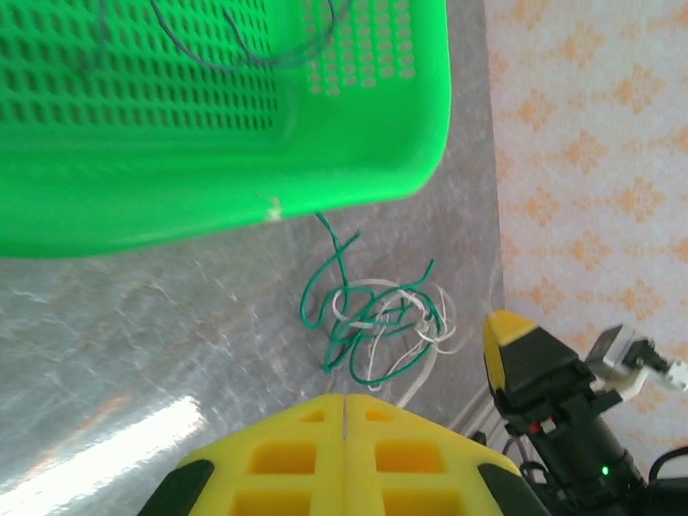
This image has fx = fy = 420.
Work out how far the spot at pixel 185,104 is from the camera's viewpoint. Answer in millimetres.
213 millimetres

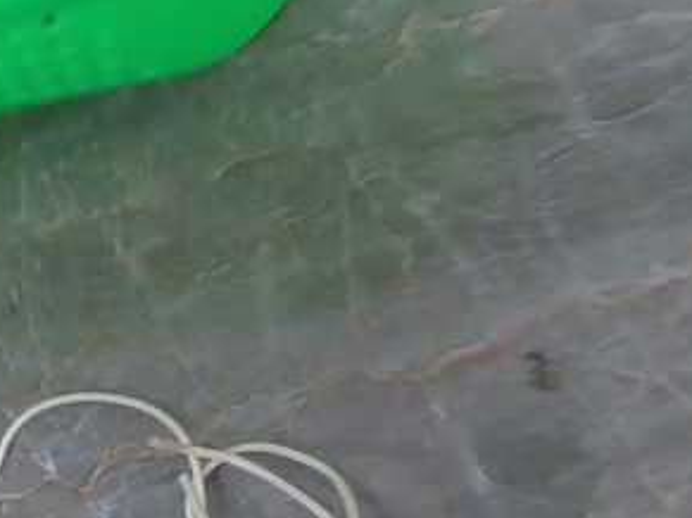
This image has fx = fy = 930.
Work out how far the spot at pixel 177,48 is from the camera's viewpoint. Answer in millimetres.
183 millimetres

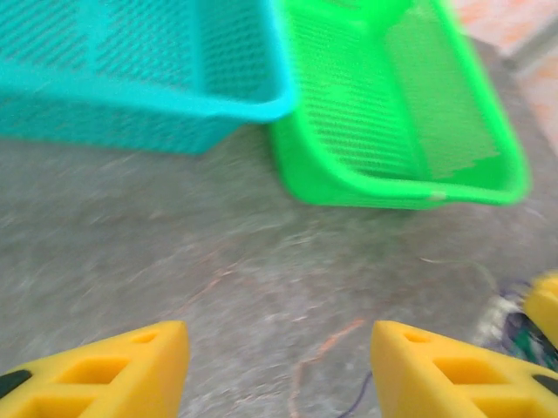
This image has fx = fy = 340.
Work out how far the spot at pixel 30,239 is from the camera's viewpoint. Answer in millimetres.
222 millimetres

